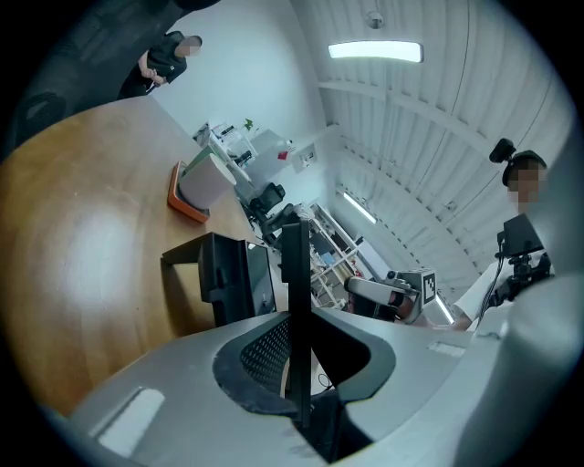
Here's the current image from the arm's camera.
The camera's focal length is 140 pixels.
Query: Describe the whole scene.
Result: A gripper with dark jaws reaches over a wooden table holding a black object and a pale cylindrical object on a reddish-brown base. One person in dark clothes is at the upper left, and another wearing dark headgear is on the right near some equipment. Behind them are cluttered shelves, a white wall and a ribbed white ceiling with lights.
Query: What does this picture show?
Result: A wide-angle view from a gripper over a wooden table in a workshop-like room, with two people in view.
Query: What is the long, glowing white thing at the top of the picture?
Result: A ceiling light.
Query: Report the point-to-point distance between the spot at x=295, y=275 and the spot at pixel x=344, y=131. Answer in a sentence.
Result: In the real scene, the spot at x=295, y=275 and the spot at pixel x=344, y=131 are separated by 10.9 ft, point to point.
